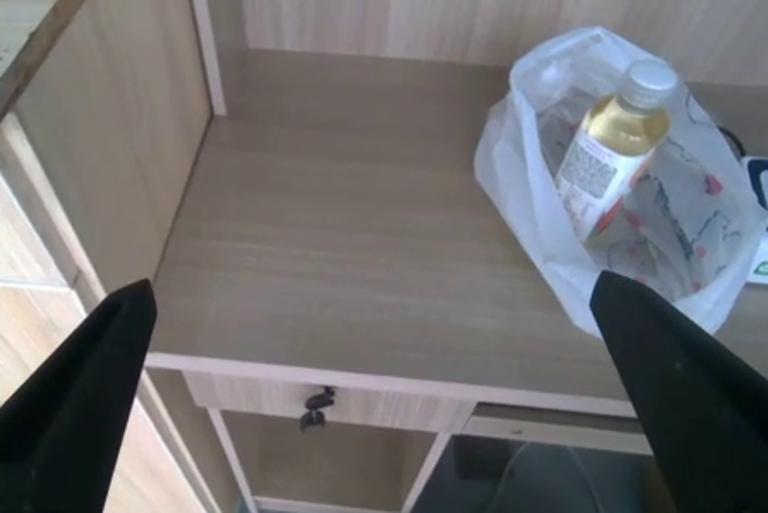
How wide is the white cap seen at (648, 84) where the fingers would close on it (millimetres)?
36
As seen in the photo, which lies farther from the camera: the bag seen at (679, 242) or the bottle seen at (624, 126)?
bag
